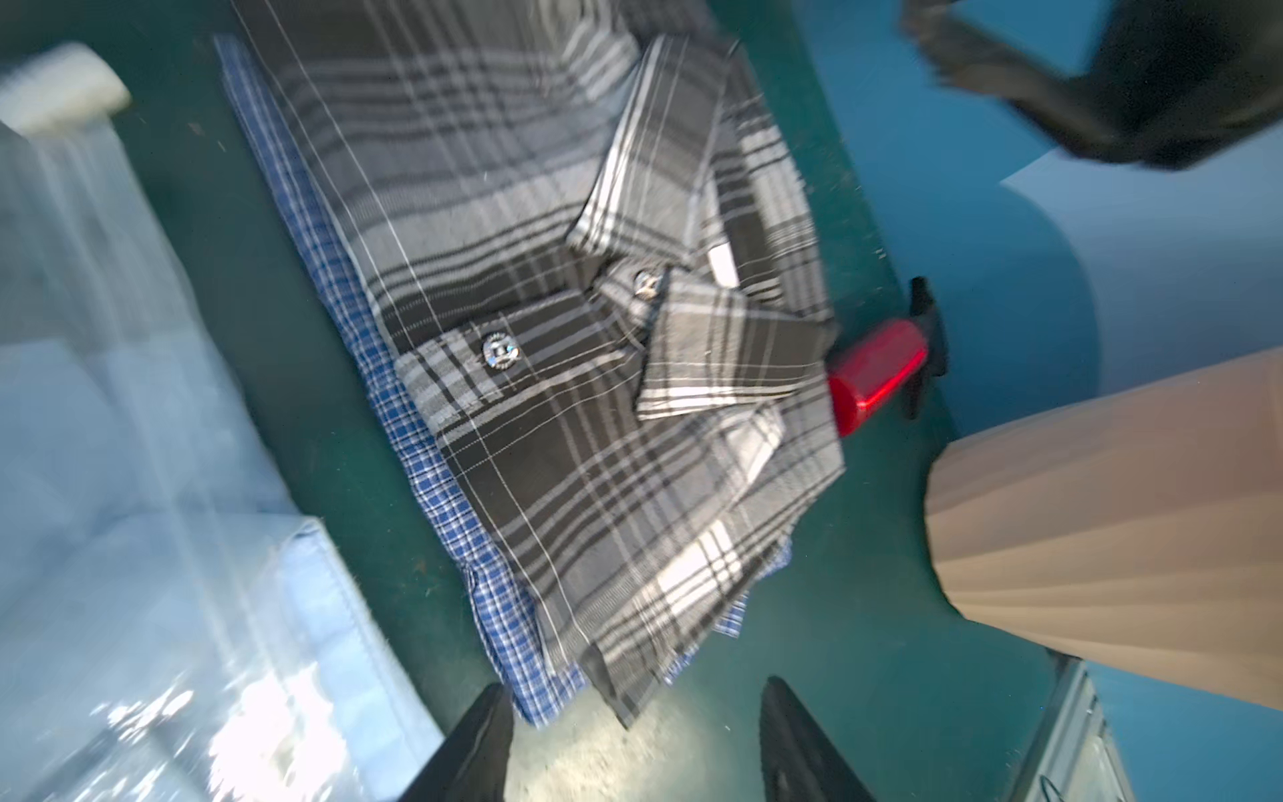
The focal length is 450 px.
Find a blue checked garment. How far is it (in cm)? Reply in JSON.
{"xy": [416, 445], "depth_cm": 17.4}
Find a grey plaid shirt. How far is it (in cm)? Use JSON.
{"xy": [555, 313], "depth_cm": 17.6}
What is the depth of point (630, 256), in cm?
19.9
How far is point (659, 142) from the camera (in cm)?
21.5
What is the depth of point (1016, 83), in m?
0.141
